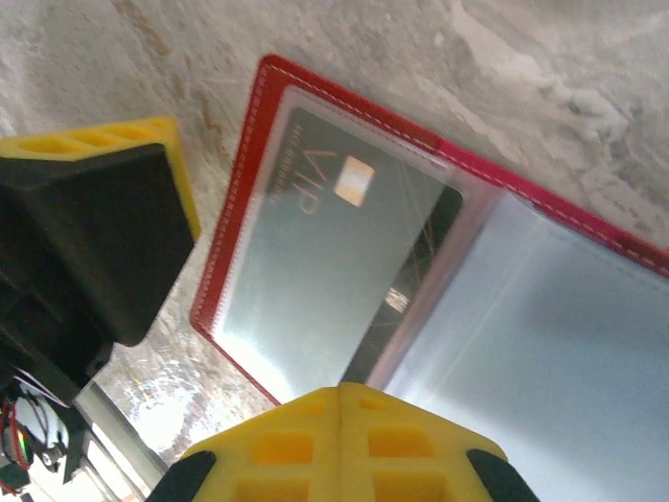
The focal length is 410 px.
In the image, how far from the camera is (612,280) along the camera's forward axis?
0.088 meters

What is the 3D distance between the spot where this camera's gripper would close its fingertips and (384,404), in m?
0.016

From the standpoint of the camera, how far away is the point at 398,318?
0.388ft

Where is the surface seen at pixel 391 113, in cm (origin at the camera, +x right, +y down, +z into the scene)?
(1.4, -3.6, 10.6)

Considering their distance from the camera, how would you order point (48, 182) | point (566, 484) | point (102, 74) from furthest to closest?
point (102, 74) → point (566, 484) → point (48, 182)

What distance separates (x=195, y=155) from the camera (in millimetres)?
148

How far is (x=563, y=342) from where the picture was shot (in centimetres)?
9.6

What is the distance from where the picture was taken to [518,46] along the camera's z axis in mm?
87

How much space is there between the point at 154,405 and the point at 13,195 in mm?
158

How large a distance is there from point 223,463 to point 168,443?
0.173m

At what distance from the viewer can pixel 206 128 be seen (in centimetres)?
14.3

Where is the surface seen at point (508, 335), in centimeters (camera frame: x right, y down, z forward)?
(4.3, 2.1, 10.2)

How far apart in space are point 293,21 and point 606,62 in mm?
80

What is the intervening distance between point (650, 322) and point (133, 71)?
0.599 feet

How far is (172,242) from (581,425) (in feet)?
0.390

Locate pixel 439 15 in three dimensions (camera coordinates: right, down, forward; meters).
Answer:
(0.024, -0.055, 0.094)

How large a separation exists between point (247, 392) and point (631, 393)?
12.7cm

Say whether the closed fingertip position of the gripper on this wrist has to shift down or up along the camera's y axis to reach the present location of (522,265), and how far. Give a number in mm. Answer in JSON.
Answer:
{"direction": "up", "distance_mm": 32}

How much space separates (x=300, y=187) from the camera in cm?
12.7

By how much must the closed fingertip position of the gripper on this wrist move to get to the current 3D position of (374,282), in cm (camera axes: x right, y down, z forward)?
(1.0, -2.6, 2.7)

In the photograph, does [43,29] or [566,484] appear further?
[43,29]

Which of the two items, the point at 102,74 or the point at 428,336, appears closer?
the point at 428,336

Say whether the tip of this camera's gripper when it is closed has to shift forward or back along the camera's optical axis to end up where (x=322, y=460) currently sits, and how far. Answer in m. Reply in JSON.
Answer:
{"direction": "back", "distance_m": 0.032}

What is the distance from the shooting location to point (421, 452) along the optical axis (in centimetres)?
7.1

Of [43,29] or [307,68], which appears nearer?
[307,68]

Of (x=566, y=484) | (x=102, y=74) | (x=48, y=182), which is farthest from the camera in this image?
(x=102, y=74)

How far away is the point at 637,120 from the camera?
79mm
